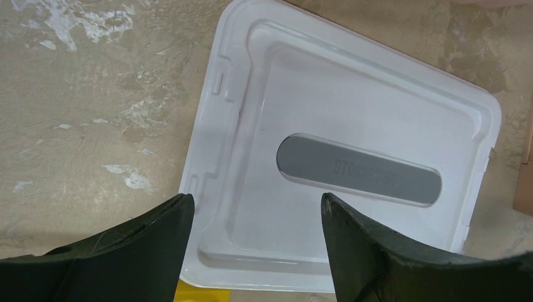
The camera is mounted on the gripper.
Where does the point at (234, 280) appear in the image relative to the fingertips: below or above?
Below
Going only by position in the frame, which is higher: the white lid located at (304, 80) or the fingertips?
The white lid located at (304, 80)
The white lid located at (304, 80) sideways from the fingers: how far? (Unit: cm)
Right 3.6cm
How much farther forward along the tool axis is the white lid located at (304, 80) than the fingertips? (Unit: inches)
Approx. 4.5in
